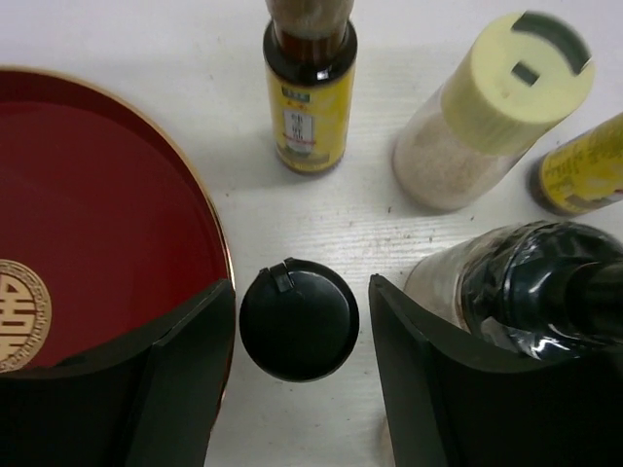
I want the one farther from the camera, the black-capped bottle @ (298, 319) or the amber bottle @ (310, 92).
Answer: The amber bottle, it's more distant.
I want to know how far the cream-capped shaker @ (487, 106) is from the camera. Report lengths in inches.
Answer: It's 5.6 in away.
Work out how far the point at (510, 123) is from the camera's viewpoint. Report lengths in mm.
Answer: Its depth is about 143 mm.
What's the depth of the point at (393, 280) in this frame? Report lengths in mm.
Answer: About 235 mm.
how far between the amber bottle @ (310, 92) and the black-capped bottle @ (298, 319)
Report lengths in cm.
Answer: Straight line: 8.8 cm.
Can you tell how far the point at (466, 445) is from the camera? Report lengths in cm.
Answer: Roughly 6.1 cm.
